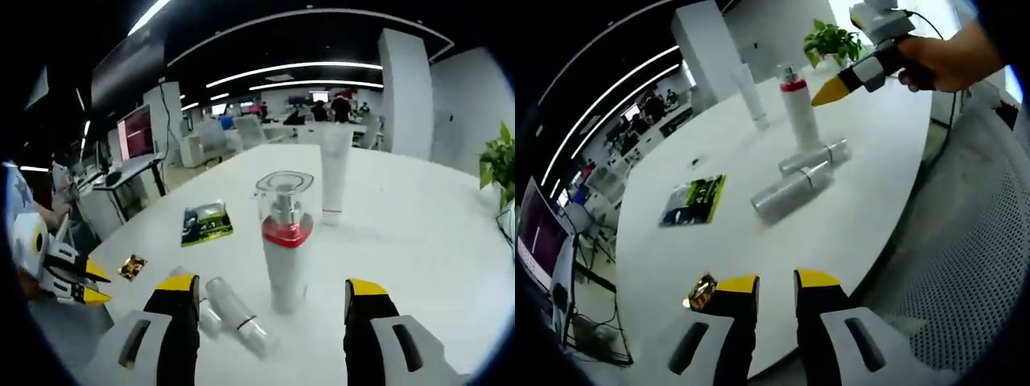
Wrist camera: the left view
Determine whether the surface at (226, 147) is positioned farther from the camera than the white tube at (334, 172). Yep.
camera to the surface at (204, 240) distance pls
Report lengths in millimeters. 322 millimeters.
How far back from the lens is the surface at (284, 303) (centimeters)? 17.7 centimeters.
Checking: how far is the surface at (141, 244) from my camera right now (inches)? 12.6 inches.
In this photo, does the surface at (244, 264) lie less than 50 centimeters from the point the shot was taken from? Yep.
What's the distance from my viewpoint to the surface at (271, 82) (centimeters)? 426.3 centimeters.
